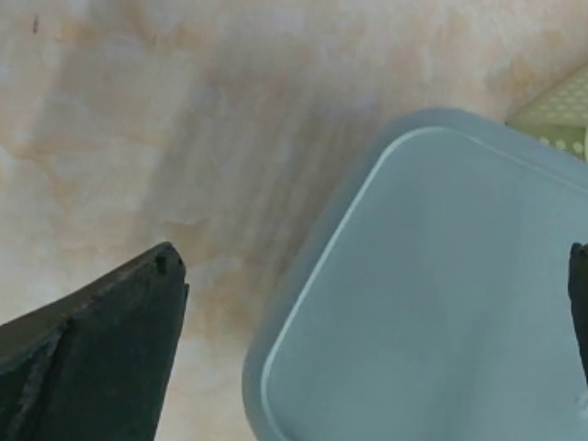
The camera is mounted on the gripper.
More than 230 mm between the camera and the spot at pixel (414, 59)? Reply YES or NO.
YES.
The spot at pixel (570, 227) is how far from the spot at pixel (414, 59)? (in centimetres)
About 24.0 cm.
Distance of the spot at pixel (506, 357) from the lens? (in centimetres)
About 23.4 cm.
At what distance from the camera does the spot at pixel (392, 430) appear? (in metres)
About 0.240 m.
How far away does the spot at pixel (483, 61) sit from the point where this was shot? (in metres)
About 0.491 m.
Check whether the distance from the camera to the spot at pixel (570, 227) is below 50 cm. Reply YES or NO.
YES.
